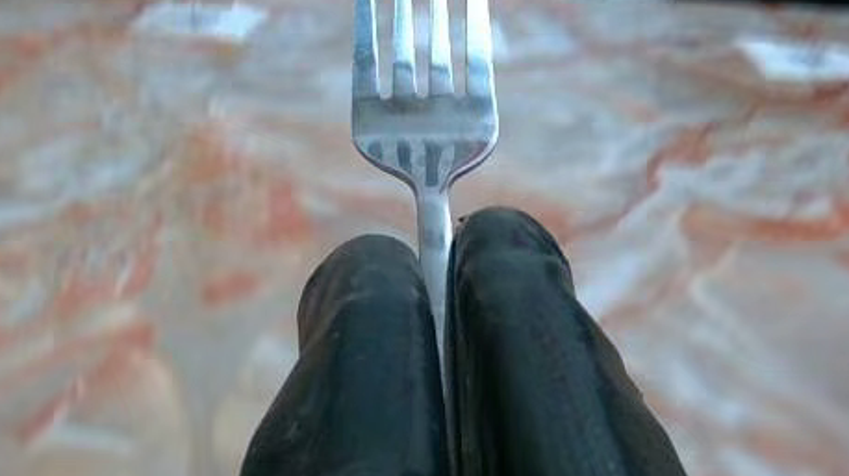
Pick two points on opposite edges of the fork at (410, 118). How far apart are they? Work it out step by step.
Actual span ≈ 2.3 cm
Endpoints: (353, 118), (497, 118)
Apparent span = 497 - 353 = 144 px
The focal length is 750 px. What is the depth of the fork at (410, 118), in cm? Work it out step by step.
Depth = focal length · actual span / apparent span = 750 · 2.3 / 144 = 12.0 cm
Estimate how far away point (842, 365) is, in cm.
28.6
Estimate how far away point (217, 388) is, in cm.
26.1
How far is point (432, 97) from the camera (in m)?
0.12
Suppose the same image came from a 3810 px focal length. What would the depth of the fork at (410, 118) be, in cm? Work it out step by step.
Depth = focal length · actual span / apparent span = 3810 · 2.3 / 144 = 60.9 cm
